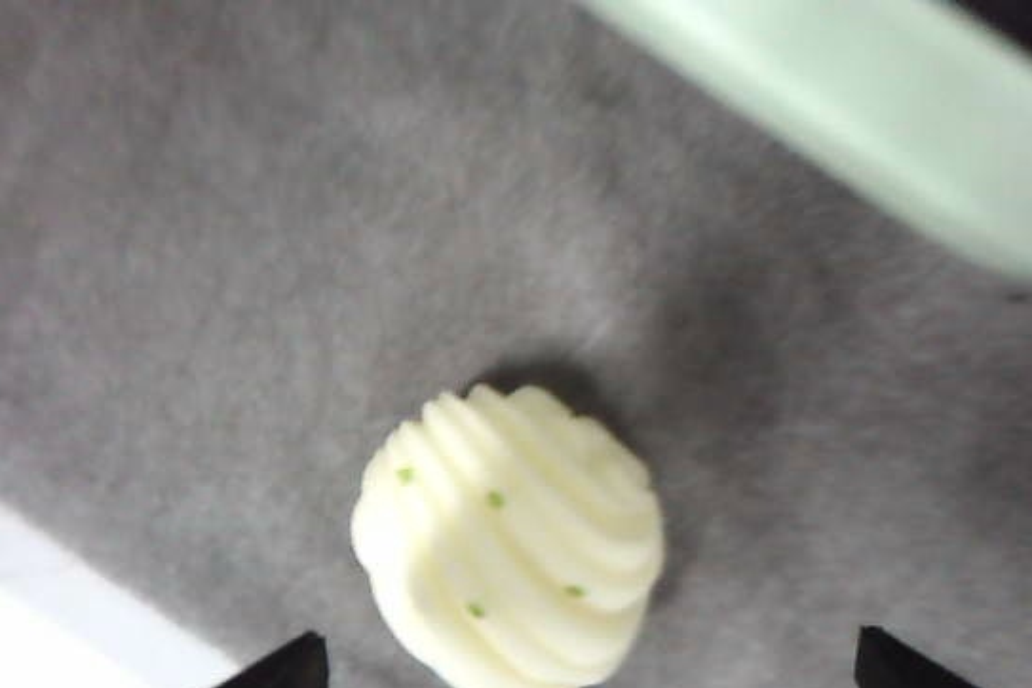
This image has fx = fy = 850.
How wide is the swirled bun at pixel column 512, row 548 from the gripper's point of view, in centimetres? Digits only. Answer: 5.5
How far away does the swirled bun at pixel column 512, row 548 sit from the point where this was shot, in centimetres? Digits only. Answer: 13.4
